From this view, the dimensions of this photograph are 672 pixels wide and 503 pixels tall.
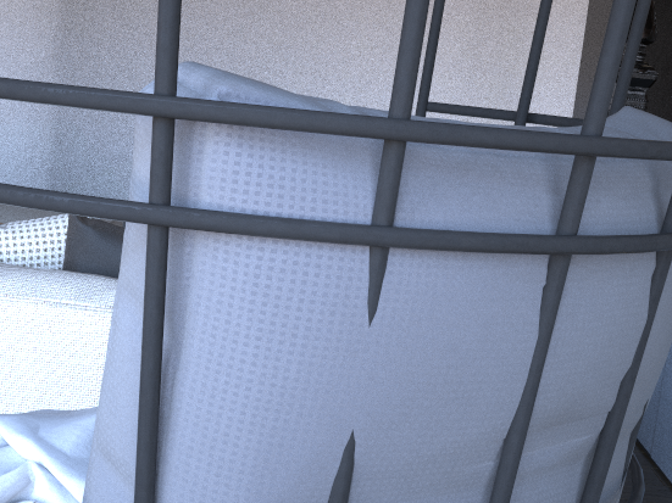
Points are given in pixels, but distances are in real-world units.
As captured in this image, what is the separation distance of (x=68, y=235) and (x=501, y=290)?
1.82 metres

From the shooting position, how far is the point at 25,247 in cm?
234

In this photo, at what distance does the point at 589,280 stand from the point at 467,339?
0.32 feet

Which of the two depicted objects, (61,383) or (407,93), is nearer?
(407,93)

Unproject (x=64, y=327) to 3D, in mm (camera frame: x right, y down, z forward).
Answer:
(-513, 143, 2017)

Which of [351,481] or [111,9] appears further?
[111,9]

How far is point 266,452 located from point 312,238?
0.42 ft

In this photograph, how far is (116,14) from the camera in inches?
276

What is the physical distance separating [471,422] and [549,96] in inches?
262

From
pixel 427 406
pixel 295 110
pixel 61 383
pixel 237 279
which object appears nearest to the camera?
pixel 295 110

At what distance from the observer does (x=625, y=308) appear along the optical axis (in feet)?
2.29

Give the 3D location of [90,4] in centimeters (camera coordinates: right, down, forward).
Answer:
(-161, -162, 700)

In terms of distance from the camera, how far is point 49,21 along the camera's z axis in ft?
23.0

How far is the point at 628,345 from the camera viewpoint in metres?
0.72

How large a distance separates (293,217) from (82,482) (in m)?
0.39

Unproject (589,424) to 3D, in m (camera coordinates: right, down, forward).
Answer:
(0.17, 0.12, 0.73)

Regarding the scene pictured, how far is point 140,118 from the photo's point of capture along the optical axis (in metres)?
0.60

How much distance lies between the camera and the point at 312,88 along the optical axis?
708 centimetres

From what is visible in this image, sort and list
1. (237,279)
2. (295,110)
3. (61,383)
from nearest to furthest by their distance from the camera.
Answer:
1. (295,110)
2. (237,279)
3. (61,383)

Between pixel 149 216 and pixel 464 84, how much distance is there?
262 inches

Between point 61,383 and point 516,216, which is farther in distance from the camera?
point 61,383

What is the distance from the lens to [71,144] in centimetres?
715

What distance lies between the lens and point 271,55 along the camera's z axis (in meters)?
7.05
